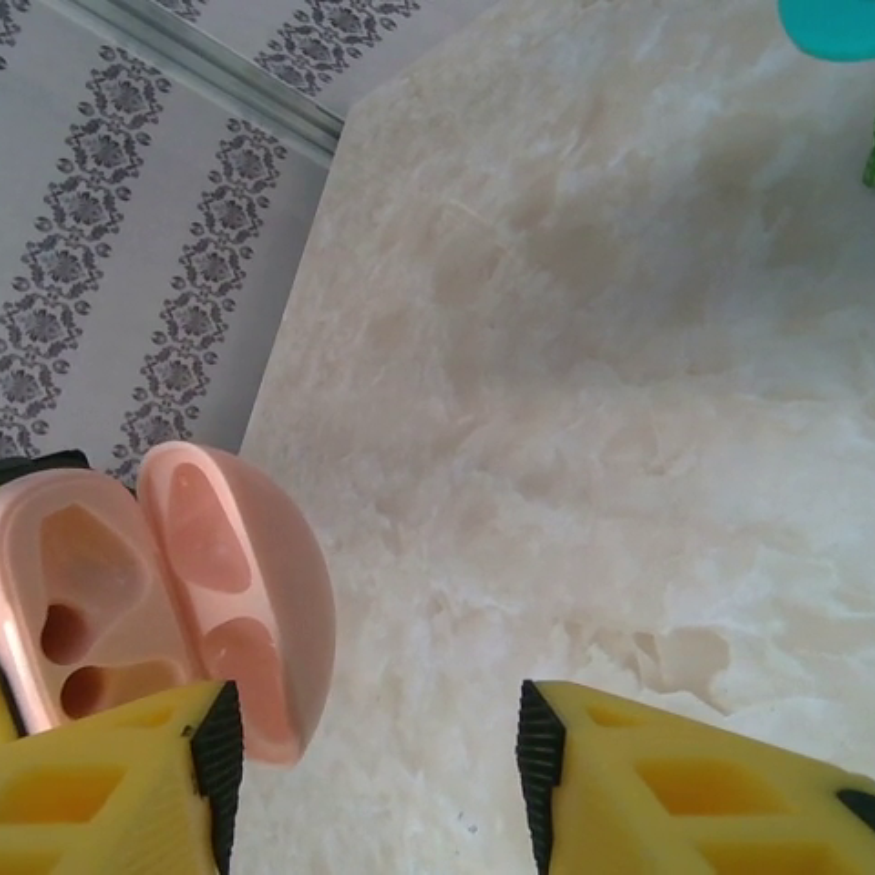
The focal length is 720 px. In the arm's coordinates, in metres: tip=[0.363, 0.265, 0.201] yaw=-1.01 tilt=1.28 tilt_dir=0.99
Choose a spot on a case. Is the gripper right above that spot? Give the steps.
Case: at (86, 602)
Spot straight below the gripper: right of the picture
Error right in the picture ≈ -0.020 m
Error up in the picture ≈ 0.015 m
Picture right, in the arm's axes = (cos(yaw), sin(yaw)) = (cos(-1.01), sin(-1.01)) = (0.532, -0.847)
Picture up, in the arm's axes = (-sin(yaw), cos(yaw)) = (0.847, 0.532)
Move = error right × picture right + error up × picture up = -0.020 × (0.532, -0.847) + 0.015 × (0.847, 0.532) = (0.002, 0.025) m
New position = tip + move = (0.363, 0.265) + (0.002, 0.025) = (0.365, 0.290) m
Distance to move = √(0.002² + 0.025²) = 0.025 m
Lined up (within 0.02 m)? 0.025 ≥ 0.02, so no
